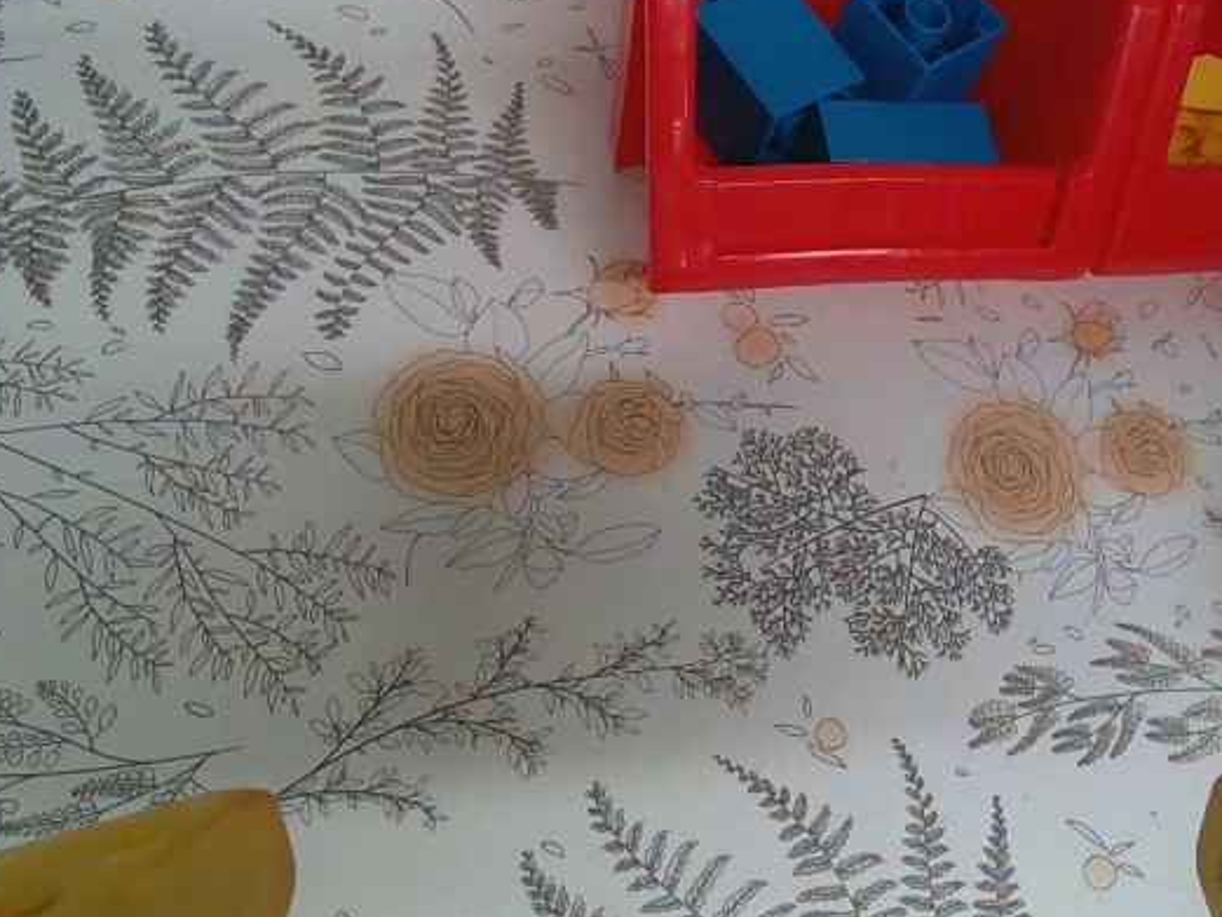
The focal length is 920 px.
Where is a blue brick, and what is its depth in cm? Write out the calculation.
Location: (918, 24)
Edges: (860, 63), (988, 4)
Apparent size = √((988 − 860)² + (63 − 4)²) = 141 px
Physical size ≈ 3.8 cm
Depth = focal length × physical size / apparent size = 920 × 3.8 / 141 = 24.8 cm
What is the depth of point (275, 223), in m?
0.23
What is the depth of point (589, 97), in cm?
26.4
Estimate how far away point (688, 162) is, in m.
0.20
